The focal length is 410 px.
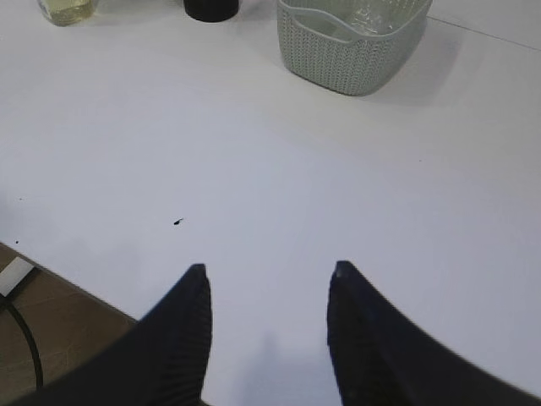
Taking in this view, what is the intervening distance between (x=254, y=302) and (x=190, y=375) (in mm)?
261

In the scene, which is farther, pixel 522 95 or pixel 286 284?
pixel 522 95

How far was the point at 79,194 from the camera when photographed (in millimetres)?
403

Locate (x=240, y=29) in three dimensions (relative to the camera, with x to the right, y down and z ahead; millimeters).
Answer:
(-44, -220, 581)

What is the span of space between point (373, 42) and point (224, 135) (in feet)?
0.604

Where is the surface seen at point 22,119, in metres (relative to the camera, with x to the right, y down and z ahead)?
(-0.276, -0.074, 0.461)

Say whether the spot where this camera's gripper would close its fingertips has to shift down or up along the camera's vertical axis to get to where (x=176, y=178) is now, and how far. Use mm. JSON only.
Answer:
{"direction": "up", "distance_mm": 35}

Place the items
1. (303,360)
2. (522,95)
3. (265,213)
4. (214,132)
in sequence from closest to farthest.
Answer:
1. (303,360)
2. (265,213)
3. (214,132)
4. (522,95)

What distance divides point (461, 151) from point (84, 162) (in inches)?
15.80

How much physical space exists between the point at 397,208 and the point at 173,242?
0.217 metres

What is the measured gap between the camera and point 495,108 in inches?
19.68

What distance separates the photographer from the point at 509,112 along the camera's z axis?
49.7cm

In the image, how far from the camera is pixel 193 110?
1.577 feet

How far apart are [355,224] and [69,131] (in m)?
0.319

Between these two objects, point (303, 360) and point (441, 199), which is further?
point (441, 199)

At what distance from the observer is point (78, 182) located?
0.412 meters

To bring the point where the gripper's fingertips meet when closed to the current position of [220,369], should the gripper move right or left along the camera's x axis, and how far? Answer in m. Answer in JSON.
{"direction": "left", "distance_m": 0.038}

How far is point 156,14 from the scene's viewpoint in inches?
23.38

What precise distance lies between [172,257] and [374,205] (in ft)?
0.655

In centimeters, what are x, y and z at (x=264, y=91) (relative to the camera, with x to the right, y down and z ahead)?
(-1.0, -11.6, 50.4)

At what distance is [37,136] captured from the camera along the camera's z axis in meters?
0.446

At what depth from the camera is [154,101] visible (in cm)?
48.7

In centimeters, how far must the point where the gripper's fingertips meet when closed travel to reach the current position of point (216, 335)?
23.0

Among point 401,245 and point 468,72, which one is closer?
point 401,245

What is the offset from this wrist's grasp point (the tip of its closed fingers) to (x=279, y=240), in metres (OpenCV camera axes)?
(0.008, 0.024, 0.260)

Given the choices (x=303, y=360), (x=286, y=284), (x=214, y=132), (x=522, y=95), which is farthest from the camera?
(x=522, y=95)

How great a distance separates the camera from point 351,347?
94mm
